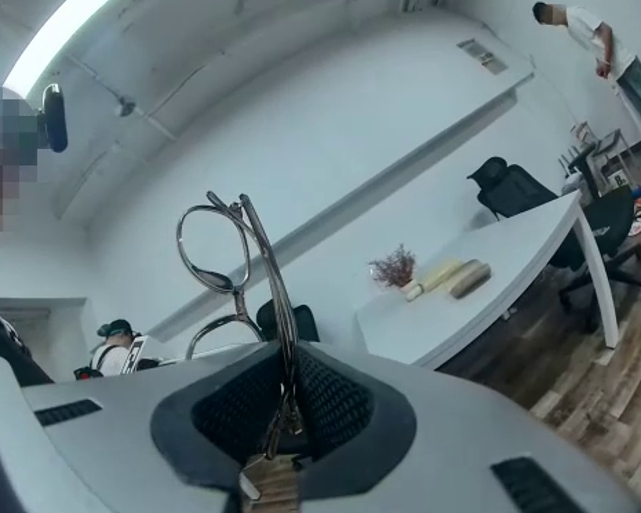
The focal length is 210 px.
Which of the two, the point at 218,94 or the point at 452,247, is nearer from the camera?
the point at 452,247

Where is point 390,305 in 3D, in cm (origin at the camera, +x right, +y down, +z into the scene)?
(38.7, 26.8, 112.8)

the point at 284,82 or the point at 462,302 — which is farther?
the point at 284,82

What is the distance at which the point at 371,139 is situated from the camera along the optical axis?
1.43 meters

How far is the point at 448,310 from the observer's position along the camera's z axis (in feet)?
2.12

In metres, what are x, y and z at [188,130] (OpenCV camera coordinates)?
(-1.277, -1.248, 1.587)

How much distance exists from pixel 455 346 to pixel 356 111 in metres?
1.69

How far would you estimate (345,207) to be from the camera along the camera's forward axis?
156.3 cm

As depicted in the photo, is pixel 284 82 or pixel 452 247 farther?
pixel 284 82

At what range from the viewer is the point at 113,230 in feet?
5.25

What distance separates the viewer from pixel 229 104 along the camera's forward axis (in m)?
1.56

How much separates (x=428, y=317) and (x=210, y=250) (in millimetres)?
1483

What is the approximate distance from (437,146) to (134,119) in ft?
8.61

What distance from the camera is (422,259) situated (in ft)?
4.88

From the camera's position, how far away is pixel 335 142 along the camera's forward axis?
1.45 m

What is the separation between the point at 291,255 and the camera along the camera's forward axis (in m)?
1.58

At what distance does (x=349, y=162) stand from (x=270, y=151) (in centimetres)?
62.2

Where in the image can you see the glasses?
(224, 253)
